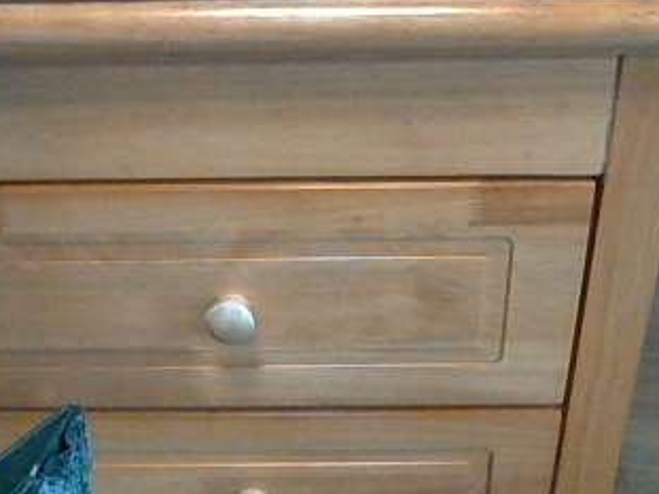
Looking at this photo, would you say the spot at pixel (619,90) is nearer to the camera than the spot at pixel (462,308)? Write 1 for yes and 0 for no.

1

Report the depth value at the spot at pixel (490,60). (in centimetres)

37.3 centimeters

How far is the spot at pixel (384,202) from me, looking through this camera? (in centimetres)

41.6 centimeters

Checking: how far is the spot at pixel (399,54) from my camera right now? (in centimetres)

36.9 centimeters

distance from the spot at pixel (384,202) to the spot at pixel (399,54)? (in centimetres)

7.8 centimeters

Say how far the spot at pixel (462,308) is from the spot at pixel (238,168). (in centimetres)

14.1 centimeters

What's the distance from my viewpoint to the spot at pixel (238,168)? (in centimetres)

40.8 centimeters

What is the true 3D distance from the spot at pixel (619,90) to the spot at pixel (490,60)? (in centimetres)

6.2 centimeters

